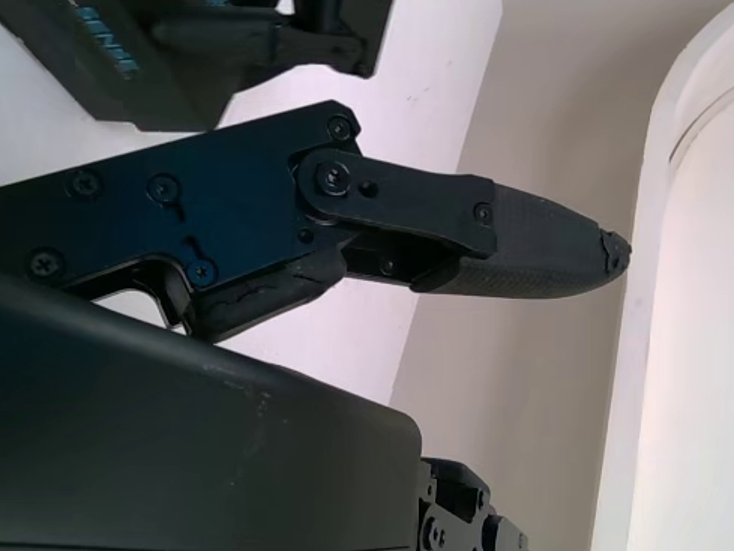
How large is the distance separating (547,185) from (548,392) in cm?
26.8

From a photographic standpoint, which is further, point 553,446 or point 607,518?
point 553,446

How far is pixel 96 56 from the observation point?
0.216m

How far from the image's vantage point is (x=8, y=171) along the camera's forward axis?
226 mm

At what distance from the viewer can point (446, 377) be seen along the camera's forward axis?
673 mm

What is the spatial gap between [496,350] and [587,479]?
0.164 meters

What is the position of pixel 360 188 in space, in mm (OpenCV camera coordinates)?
(-1, -14, 92)

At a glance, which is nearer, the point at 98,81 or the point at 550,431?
the point at 98,81

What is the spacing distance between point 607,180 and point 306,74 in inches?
18.34

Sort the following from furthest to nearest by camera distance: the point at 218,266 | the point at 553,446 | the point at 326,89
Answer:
the point at 553,446 → the point at 326,89 → the point at 218,266

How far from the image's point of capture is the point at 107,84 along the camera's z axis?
22.9 centimetres

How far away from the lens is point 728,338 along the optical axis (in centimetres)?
60.1

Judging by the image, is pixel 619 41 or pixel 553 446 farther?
pixel 619 41

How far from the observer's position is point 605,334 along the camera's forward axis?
0.648 metres

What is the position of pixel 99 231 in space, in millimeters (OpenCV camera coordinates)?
(-35, -6, 77)

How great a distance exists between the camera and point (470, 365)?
26.45 inches

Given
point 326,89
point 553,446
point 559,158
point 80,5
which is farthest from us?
point 559,158

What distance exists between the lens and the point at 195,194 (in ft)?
0.273

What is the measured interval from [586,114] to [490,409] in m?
0.409

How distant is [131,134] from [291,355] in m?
0.219

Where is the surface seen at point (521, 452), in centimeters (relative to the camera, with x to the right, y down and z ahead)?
(16.4, 18.8, 62.4)

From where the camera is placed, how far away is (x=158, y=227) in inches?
3.17

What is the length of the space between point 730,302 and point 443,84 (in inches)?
15.47
